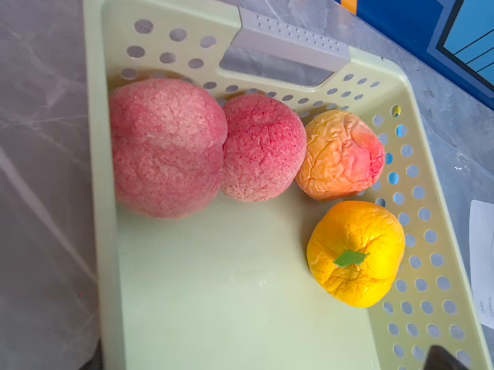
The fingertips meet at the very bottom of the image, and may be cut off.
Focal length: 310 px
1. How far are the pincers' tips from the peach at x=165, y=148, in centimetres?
That's about 9.7cm.
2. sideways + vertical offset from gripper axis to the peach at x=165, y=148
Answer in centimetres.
Shift 5.0cm to the left and 3.7cm up.
